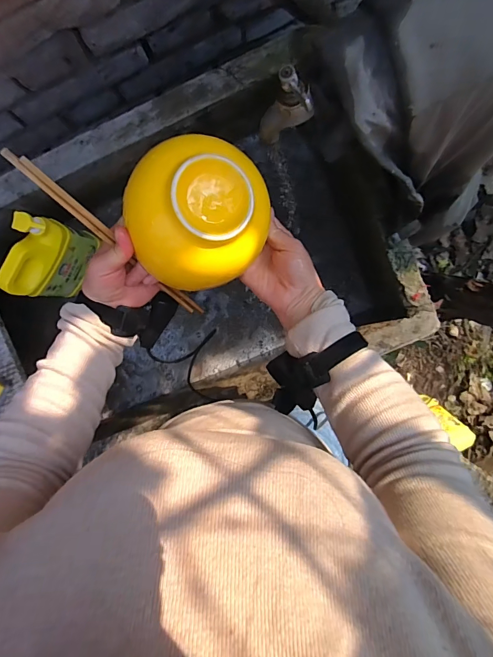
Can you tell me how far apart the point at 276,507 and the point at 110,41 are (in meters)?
0.687

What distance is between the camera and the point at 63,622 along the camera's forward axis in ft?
0.556

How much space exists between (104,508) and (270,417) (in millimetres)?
219

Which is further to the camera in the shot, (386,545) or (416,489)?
(416,489)

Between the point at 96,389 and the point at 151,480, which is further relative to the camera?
the point at 96,389

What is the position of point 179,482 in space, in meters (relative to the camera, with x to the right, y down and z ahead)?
(-0.040, 0.093, 0.227)

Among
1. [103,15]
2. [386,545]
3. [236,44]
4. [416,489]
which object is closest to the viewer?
[386,545]

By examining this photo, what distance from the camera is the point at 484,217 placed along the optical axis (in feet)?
4.130

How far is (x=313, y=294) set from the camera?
41.6cm

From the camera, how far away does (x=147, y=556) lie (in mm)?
195

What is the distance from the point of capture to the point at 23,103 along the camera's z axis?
60.9 centimetres

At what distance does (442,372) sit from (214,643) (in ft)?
4.393

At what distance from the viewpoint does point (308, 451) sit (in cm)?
26.0

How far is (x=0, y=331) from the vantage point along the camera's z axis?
0.652 metres

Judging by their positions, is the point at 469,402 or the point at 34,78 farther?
the point at 469,402

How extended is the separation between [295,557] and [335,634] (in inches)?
1.39

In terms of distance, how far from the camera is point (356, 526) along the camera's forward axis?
0.214 meters

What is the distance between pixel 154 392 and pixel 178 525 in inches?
26.64

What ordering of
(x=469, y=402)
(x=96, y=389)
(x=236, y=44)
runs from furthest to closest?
1. (x=469, y=402)
2. (x=236, y=44)
3. (x=96, y=389)

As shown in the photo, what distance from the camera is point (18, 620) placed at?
0.170 metres

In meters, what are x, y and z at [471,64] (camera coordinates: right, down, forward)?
(0.181, -0.213, 0.303)

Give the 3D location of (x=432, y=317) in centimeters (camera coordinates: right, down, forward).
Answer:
(30.3, -1.8, 61.3)

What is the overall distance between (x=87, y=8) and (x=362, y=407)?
622 mm
